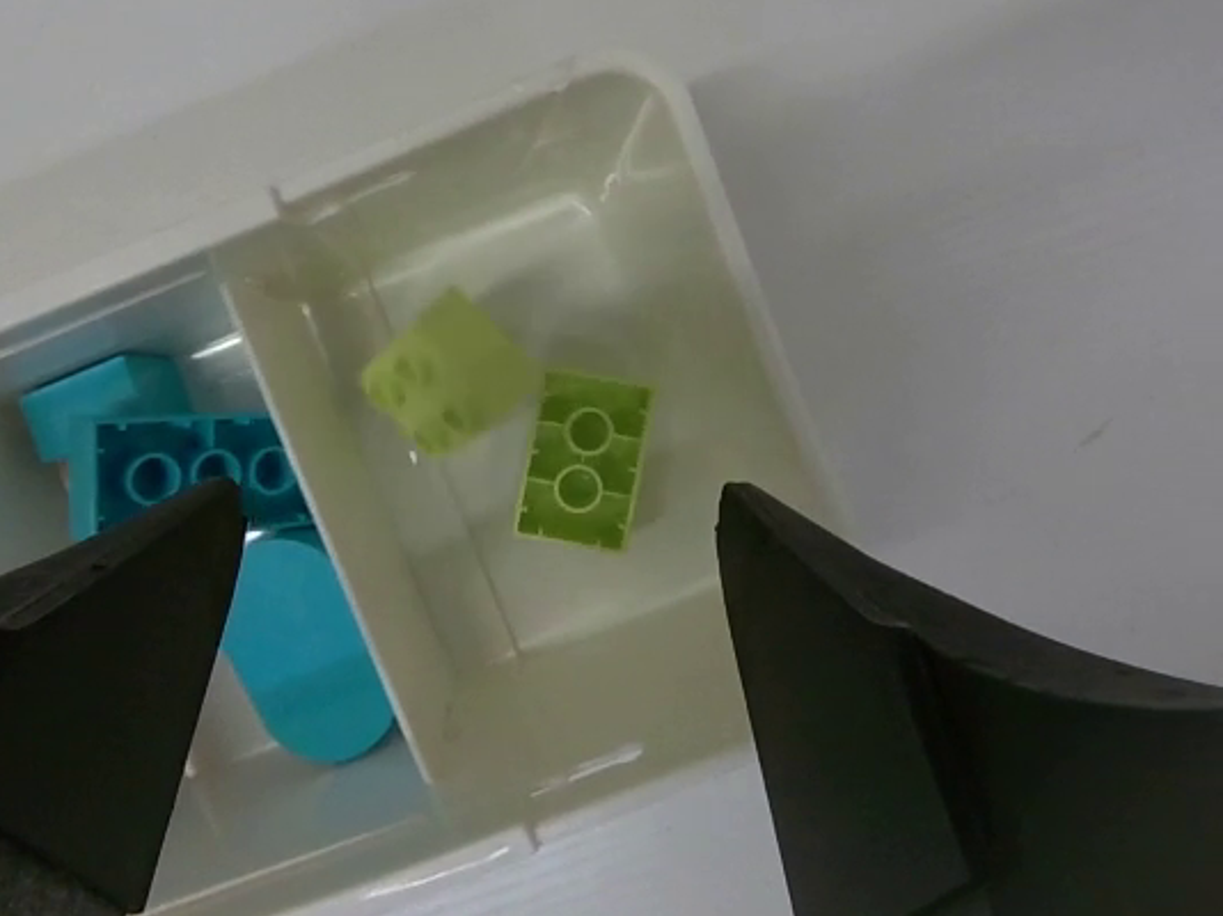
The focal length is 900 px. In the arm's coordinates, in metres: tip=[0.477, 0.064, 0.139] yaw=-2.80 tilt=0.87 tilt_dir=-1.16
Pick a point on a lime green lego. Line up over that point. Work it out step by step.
Lime green lego: pixel (585, 468)
Spot straight below the gripper: (523, 450)
Offset right in the picture ≈ 0.018 m
Offset up in the picture ≈ -0.003 m
Picture right, in the arm's axes = (cos(yaw), sin(yaw)) = (cos(-2.80), sin(-2.80)) = (-0.942, -0.335)
Picture up, in the arm's axes = (-sin(yaw), cos(yaw)) = (0.335, -0.942)
Move = offset right · picture right + offset up · picture up = 0.018 · (-0.942, -0.335) + (-0.003) · (0.335, -0.942) = (-0.018, -0.003) m
Goal = tip + move = (0.477, 0.064) + (-0.018, -0.003) = (0.459, 0.061) m
Distance to move = √((-0.018)² + (-0.003)²) = 0.018 m
Lined up already (within 0.02 m)? 0.018 < 0.02, so yes
